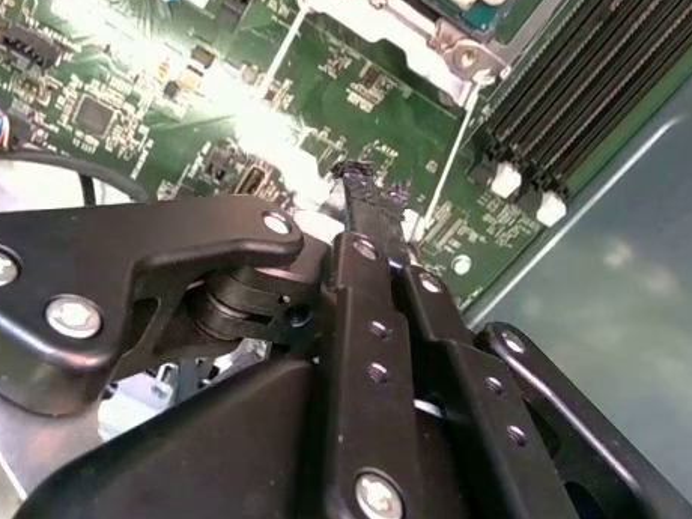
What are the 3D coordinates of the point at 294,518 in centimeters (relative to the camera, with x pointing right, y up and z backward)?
(-0.6, -2.7, -6.3)

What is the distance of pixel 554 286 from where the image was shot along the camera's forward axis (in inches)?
8.45

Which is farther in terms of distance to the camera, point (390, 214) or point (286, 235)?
point (390, 214)

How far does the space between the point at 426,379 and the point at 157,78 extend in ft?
0.48

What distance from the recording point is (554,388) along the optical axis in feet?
0.37

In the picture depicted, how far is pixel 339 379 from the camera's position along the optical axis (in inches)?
3.07

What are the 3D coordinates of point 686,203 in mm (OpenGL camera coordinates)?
(100, 17, -181)

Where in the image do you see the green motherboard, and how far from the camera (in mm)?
[134, 62], 194 mm

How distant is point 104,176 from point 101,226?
0.13 metres

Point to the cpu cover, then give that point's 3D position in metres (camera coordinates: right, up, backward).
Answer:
(412, 24), at (0.021, 0.073, -0.185)

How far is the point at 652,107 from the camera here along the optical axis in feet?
0.68

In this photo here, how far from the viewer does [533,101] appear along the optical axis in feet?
0.67

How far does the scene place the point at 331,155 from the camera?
0.702 feet

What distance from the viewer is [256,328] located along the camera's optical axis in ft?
0.37

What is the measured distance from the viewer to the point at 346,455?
6.6cm

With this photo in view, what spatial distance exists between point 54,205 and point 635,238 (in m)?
0.21

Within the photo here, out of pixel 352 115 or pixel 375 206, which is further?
pixel 352 115

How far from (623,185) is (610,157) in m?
0.01

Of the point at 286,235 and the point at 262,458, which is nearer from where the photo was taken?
the point at 262,458
